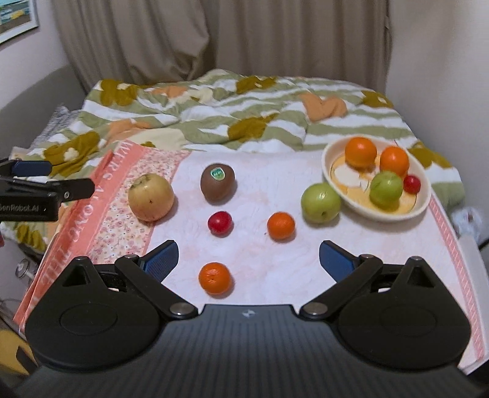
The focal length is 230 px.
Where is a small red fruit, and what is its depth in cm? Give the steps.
Pixel: (219, 222)
Edge pixels: (209, 230), (232, 219)
Size in the image = sqrt((232 - 209)^2 + (230 - 219)^2) = 25 px
Real size ≈ 3.3 cm
Distance = focal length * real size / size in the image = 230 * 3.3 / 25 = 30.4 cm
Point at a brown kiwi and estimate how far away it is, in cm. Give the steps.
Pixel: (218, 182)
Edge pixels: (200, 185), (235, 182)
Size in the image = sqrt((235 - 200)^2 + (185 - 182)^2) = 35 px
Real size ≈ 5.3 cm
Distance = focal length * real size / size in the image = 230 * 5.3 / 35 = 34.8 cm
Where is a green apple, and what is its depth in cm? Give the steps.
Pixel: (320, 202)
Edge pixels: (317, 183), (324, 224)
Size in the image = sqrt((324 - 317)^2 + (224 - 183)^2) = 42 px
Real size ≈ 5.6 cm
Distance = focal length * real size / size in the image = 230 * 5.6 / 42 = 30.7 cm
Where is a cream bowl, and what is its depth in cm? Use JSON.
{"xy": [381, 214], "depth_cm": 26.5}
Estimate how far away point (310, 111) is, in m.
0.847
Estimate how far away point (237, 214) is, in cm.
33.0
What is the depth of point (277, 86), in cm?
109.0
